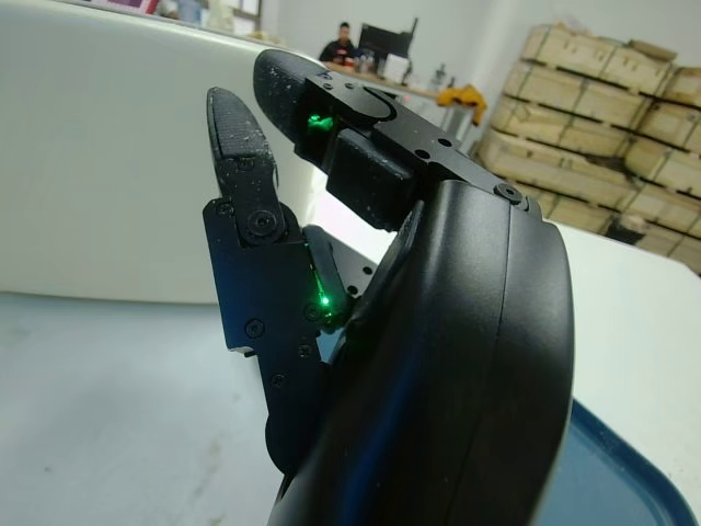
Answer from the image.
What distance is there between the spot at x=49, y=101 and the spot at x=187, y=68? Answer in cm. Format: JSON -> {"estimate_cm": 6.8}
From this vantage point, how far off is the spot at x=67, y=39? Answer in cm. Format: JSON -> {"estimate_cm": 14.2}
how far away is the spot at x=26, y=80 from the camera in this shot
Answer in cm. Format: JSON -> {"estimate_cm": 14.7}
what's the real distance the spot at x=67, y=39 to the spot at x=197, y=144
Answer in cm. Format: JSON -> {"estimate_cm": 6.7}
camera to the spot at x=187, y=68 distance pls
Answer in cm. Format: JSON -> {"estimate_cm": 15.7}
